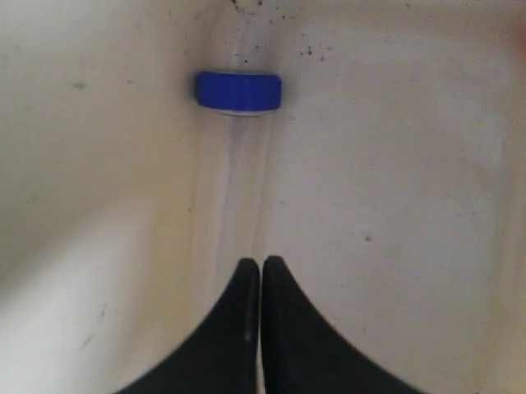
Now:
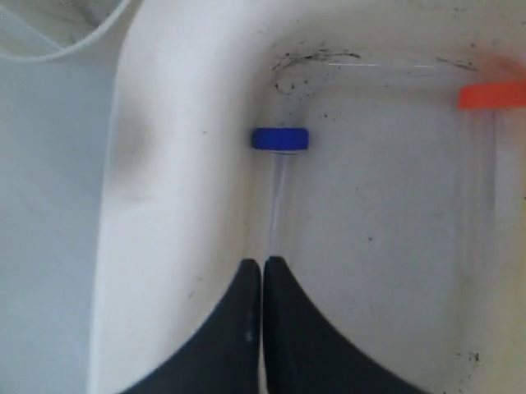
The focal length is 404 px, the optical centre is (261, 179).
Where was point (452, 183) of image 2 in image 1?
[451, 140]
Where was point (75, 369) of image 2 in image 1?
out of view
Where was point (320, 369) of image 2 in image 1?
on the gripper
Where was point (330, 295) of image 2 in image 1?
hidden
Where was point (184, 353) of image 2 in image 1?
on the gripper
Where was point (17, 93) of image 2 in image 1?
out of view
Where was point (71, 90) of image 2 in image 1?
out of view
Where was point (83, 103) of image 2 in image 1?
out of view
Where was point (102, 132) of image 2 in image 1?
out of view
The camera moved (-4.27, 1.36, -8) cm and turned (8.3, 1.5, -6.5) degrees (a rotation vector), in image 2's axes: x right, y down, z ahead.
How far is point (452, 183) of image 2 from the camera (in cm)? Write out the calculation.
Match in image 1: (451, 140)
Lens distortion: small
Without the rotation = (451, 140) rotated by (-8.3, -1.5, 6.5) degrees = (438, 220)
Parallax in y = 220 − 183 = 37 px
Pixels from centre = 220 − 179 = 41 px
Depth = (focal length × move down − pixels from centre × move ahead) / parallax = (404 × 1.36 − 41 × (-8)) / 37 = (549.44 − (-328)) / 37 = 877.44 / 37 = 23.7 cm
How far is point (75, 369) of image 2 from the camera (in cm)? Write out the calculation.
Match in image 1: out of view, so can't triangulate
Depth ≈ 33.8 cm
